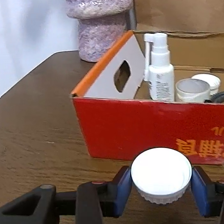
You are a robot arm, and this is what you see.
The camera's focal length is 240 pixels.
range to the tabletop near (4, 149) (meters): 0.28
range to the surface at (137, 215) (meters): 0.18
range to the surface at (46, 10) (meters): 0.57
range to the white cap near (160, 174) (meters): 0.14
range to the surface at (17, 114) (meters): 0.35
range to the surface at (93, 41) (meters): 0.45
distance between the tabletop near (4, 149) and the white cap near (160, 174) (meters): 0.21
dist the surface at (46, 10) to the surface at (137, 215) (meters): 0.56
